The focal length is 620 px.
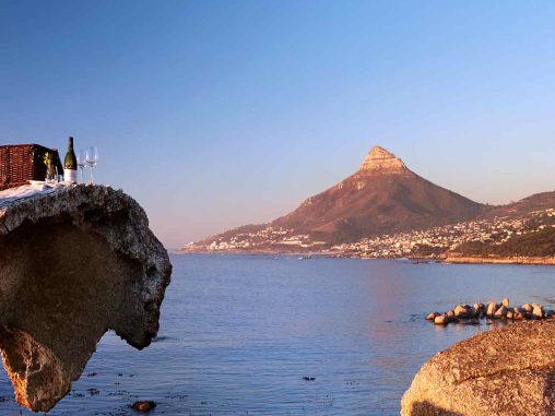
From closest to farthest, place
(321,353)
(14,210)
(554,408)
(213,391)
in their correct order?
(14,210)
(554,408)
(213,391)
(321,353)

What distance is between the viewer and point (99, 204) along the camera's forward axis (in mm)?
6197

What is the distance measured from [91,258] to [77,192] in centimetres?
101

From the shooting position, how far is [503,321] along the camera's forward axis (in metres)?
62.6

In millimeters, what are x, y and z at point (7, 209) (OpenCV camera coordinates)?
(-2471, 6, 5372)

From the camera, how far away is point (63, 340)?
22.7 feet

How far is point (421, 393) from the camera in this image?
350 inches

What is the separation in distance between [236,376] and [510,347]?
29841 mm

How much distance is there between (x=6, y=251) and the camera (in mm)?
5918

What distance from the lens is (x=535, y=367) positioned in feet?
27.6

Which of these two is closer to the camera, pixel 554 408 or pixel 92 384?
pixel 554 408

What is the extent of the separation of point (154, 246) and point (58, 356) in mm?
1718

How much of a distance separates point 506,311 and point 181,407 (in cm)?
4477

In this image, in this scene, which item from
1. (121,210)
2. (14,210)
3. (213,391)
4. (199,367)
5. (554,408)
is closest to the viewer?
(14,210)

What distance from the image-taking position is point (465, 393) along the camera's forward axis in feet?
27.4

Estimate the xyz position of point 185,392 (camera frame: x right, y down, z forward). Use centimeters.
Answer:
(-486, 971, 3196)

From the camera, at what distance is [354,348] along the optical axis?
48666 mm

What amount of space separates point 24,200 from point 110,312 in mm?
2084

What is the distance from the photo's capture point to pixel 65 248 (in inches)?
254

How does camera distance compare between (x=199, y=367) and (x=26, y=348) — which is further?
(x=199, y=367)

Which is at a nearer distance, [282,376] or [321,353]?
[282,376]

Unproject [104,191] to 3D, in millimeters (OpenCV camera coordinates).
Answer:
(-1793, -171, 6244)

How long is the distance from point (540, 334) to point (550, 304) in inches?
2839
